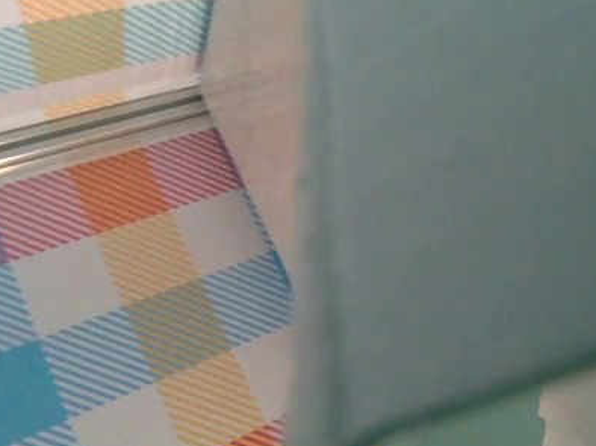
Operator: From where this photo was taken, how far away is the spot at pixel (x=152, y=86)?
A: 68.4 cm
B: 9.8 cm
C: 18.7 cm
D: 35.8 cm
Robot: A
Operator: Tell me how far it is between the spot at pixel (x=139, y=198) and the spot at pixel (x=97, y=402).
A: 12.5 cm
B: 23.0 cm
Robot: B
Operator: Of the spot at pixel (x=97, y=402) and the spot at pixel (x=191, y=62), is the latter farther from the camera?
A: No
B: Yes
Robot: B
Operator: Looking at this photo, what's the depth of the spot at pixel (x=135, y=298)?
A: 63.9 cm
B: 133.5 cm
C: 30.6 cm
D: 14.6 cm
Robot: A
